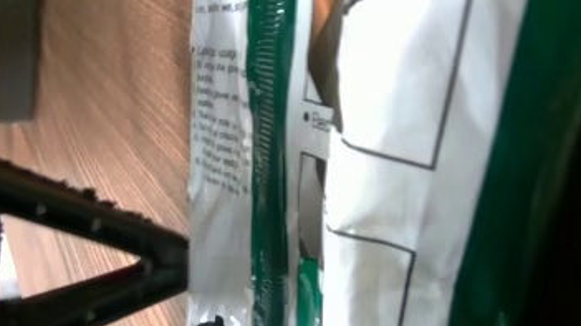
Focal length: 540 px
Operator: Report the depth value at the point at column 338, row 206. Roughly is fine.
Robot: Approx. 0.07 metres.
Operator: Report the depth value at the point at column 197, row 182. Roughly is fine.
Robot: Approx. 0.15 metres.
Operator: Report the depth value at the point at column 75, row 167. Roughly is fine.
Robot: Approx. 0.33 metres.
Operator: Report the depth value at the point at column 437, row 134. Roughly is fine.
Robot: Approx. 0.06 metres.
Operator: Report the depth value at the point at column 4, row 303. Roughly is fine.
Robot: Approx. 0.16 metres.
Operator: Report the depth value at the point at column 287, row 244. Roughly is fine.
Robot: Approx. 0.11 metres.
